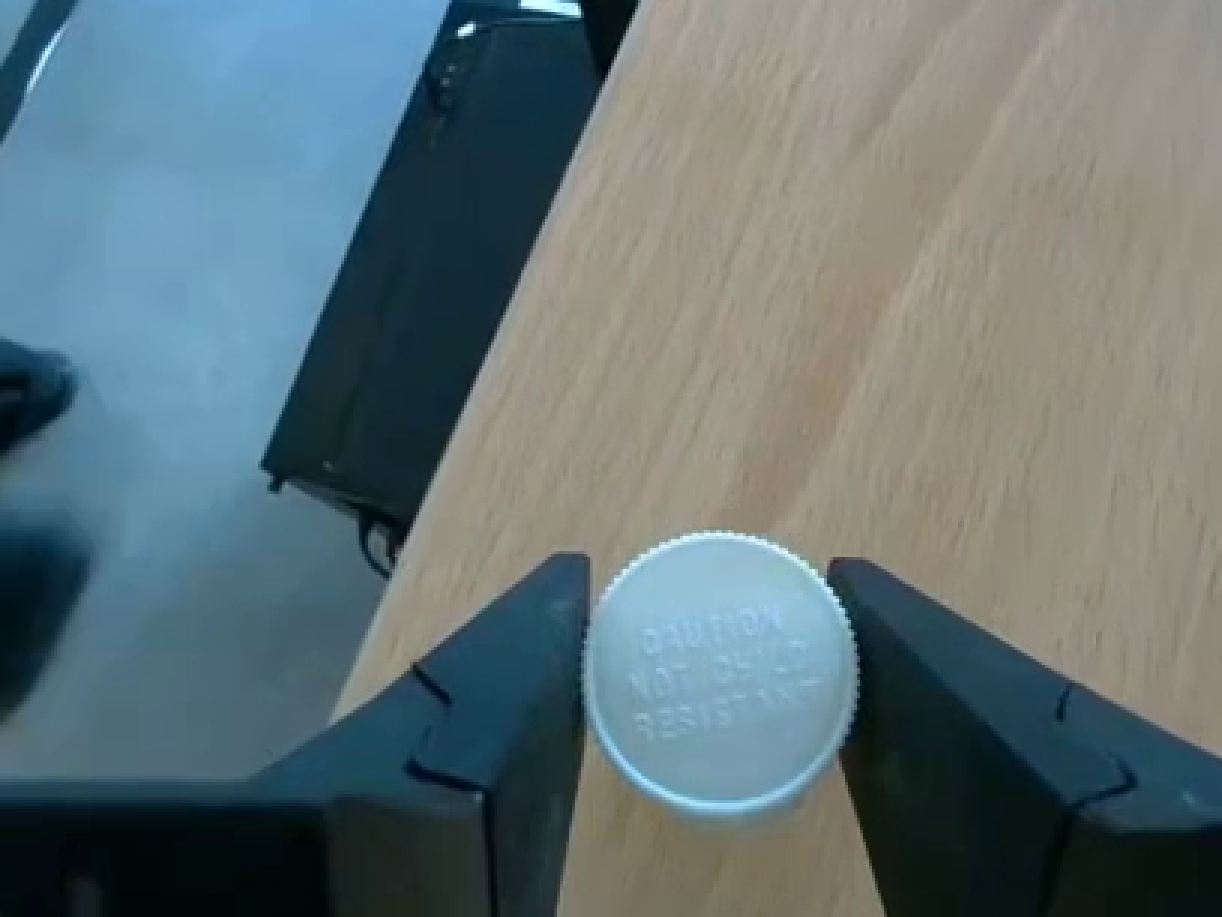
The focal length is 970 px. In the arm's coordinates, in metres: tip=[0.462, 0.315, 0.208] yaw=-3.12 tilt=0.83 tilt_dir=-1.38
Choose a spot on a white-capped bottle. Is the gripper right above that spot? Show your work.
White-capped bottle: at (726, 672)
Spot straight below the gripper: (714, 603)
Offset right in the image ≈ 0.003 m
Offset up in the image ≈ -0.011 m
Image right, in the arm's axes = (cos(yaw), sin(yaw)) = (cos(-3.12), sin(-3.12)) = (-1.000, -0.022)
Image up, in the arm's axes = (-sin(yaw), cos(yaw)) = (0.022, -1.000)
Move = offset right · image right + offset up · image up = 0.003 · (-1.000, -0.022) + (-0.011) · (0.022, -1.000) = (-0.003, 0.011) m
Goal = tip + move = (0.462, 0.315) + (-0.003, 0.011) = (0.459, 0.326) m
Length of the move = √((-0.003)² + 0.011²) = 0.011 m
Lined up (within 0.02 m)? 0.011 < 0.02, so yes
